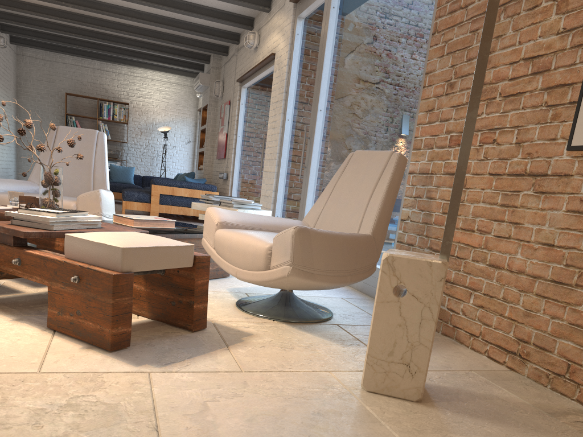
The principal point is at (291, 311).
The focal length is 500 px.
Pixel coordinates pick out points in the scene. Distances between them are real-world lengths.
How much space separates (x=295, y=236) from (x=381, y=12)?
8.47 ft

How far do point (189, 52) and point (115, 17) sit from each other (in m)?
1.75

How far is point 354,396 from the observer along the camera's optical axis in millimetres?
1792

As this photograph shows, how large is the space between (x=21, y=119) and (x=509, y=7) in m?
11.4

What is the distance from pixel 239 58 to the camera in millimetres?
7978

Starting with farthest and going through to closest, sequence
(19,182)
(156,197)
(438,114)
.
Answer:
(156,197) → (19,182) → (438,114)

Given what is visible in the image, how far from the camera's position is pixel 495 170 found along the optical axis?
2468mm

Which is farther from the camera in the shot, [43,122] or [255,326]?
[43,122]

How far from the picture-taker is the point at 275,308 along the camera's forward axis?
2.77m

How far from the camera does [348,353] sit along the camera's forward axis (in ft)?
7.48

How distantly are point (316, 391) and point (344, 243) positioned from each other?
94 centimetres

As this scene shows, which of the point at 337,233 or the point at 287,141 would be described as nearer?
the point at 337,233

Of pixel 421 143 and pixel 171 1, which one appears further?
pixel 171 1

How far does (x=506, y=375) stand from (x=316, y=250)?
1.04m

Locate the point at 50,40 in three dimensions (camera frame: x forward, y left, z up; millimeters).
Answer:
(9414, 4562, 5140)

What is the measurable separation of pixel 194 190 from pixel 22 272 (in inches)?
241

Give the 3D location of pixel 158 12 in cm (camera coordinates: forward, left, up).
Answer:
(742, 199, 447)

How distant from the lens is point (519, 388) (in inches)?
82.0

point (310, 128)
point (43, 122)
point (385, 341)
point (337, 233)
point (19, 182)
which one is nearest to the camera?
point (385, 341)

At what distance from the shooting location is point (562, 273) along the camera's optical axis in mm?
2076

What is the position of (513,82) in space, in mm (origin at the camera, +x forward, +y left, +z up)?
(2378, -1062, 1097)

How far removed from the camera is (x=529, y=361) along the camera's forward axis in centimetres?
222

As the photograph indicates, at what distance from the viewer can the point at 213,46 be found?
8739mm
